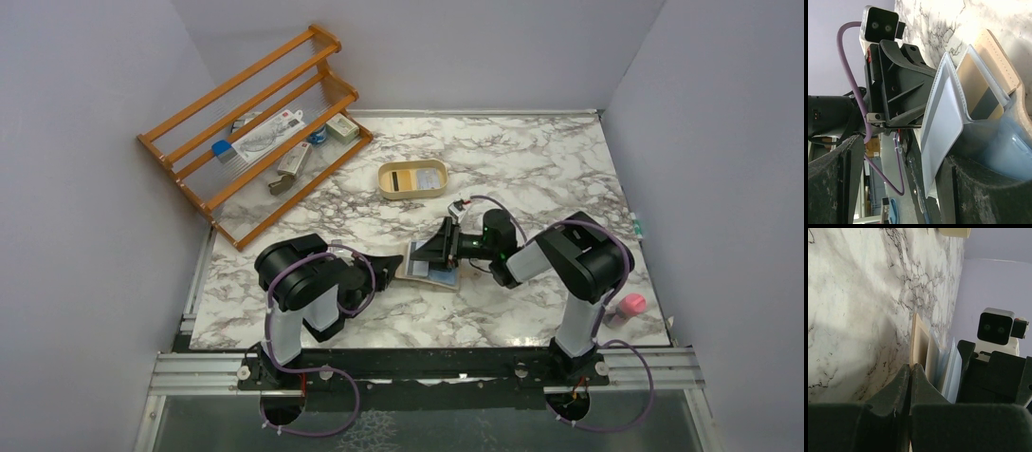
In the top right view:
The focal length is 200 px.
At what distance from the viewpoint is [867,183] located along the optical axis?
221.2 centimetres

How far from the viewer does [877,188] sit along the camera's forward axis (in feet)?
6.868

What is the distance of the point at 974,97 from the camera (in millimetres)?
123

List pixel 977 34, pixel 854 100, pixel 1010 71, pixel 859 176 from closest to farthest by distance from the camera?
pixel 1010 71
pixel 859 176
pixel 977 34
pixel 854 100

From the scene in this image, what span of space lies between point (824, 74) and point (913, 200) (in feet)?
1.686

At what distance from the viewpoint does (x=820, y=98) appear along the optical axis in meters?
0.258

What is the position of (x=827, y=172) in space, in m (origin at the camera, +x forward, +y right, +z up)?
(0.078, -0.038, -0.024)

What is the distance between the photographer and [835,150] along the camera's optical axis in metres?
0.107

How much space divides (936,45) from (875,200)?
2080 mm

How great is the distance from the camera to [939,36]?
0.890ft

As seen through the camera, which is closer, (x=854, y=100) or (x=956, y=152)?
(x=956, y=152)

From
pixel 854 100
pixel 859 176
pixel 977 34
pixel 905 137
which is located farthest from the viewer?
pixel 905 137

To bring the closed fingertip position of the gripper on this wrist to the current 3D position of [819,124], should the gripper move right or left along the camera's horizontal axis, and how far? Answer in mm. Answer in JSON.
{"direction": "left", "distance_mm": 112}

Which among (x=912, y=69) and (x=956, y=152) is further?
(x=912, y=69)

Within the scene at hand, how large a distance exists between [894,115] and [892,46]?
0.081 meters

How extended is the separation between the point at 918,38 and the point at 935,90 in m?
0.256

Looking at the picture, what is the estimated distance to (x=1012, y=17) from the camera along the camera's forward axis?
0.147 metres

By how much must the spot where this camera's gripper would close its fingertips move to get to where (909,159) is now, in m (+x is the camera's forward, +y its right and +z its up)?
(0.295, -0.007, -0.085)

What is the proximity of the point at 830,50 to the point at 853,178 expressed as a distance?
2.036 feet

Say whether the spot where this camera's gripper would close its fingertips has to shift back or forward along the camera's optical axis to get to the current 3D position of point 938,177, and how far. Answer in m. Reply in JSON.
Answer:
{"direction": "back", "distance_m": 0.032}

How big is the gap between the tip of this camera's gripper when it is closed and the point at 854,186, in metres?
0.046

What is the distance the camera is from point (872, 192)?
6.904ft

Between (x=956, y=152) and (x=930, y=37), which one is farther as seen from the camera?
(x=930, y=37)

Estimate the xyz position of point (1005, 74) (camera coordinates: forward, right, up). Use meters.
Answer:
(0.111, 0.045, 0.020)

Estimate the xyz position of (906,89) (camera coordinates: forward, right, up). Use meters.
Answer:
(0.208, -0.015, 0.023)

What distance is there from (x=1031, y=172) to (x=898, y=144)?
0.488 metres

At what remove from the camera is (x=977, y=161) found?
0.120 meters
